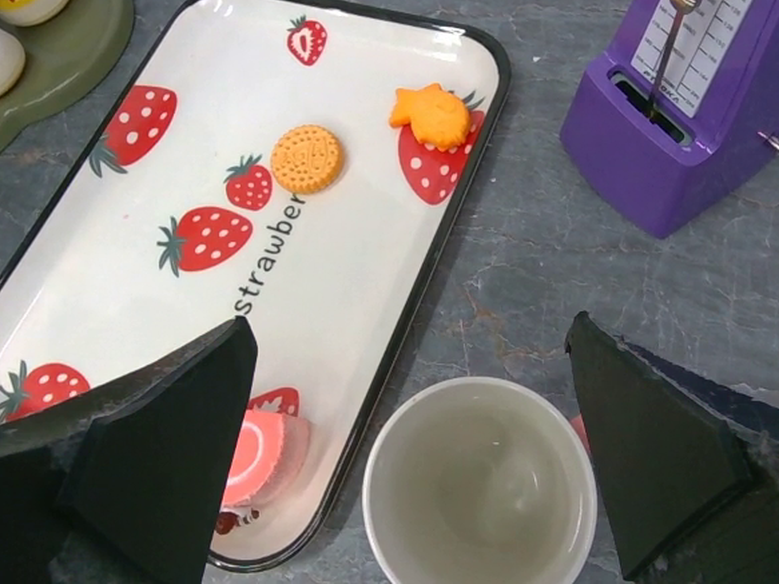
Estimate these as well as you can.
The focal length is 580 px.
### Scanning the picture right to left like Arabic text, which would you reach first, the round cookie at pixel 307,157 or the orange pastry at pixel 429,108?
The orange pastry

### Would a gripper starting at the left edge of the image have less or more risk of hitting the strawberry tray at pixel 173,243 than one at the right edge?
More

